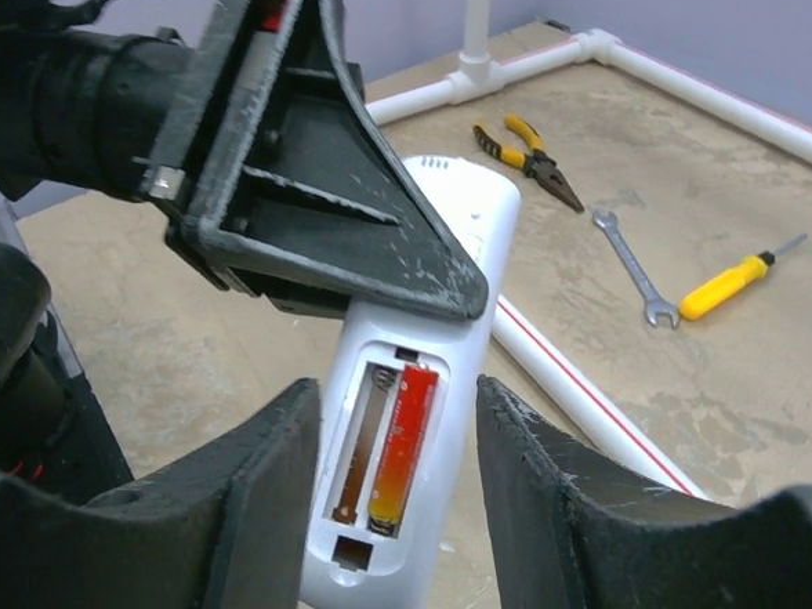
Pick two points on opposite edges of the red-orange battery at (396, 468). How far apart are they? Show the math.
Real size ≈ 4.6 cm
Edge pixels: (380, 531), (422, 367)
Size in the image = √((422 − 380)² + (531 − 367)²) = 169 px
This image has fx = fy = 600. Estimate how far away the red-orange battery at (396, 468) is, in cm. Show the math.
Depth = focal length × real size / size in the image = 600 × 4.6 / 169 = 16.3 cm
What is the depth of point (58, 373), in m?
0.41
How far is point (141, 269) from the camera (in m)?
0.50
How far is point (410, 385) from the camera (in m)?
0.17
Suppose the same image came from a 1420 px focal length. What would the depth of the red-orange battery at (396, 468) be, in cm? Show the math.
Depth = focal length × real size / size in the image = 1420 × 4.6 / 169 = 38.7 cm
